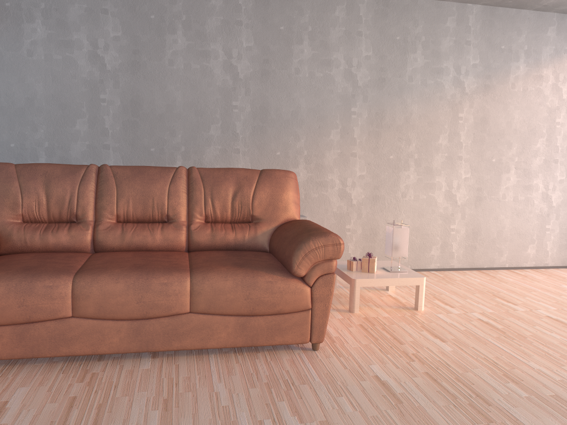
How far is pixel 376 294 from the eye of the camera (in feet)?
12.6

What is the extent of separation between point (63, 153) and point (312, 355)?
102 inches

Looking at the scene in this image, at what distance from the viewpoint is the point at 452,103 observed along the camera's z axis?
4.53m

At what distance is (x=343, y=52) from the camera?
426 cm

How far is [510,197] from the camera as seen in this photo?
4.78m

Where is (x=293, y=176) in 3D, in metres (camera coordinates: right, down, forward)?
(0.07, -0.25, 3.38)

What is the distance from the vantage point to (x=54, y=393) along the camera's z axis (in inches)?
84.1

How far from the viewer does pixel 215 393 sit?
2177 mm

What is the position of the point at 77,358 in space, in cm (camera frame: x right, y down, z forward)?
(-105, 74, 250)

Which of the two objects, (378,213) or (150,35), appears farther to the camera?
(378,213)

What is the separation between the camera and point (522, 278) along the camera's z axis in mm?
4496

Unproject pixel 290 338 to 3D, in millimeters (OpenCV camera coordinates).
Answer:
(40, 675, 2621)

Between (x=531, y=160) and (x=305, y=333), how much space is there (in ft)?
11.0

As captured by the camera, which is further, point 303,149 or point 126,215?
point 303,149

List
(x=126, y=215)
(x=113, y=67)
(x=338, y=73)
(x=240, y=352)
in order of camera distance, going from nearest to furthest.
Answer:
(x=240, y=352) < (x=126, y=215) < (x=113, y=67) < (x=338, y=73)

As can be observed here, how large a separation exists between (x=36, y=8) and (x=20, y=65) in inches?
17.4

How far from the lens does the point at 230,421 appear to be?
1.96 m

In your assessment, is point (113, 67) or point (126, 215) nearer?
point (126, 215)

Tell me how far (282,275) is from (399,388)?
79 centimetres

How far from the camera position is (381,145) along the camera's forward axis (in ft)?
14.6

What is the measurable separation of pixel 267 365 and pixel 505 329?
162 cm

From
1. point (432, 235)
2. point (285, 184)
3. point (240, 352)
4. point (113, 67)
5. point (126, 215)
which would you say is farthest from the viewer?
point (432, 235)

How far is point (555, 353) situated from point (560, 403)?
2.09ft
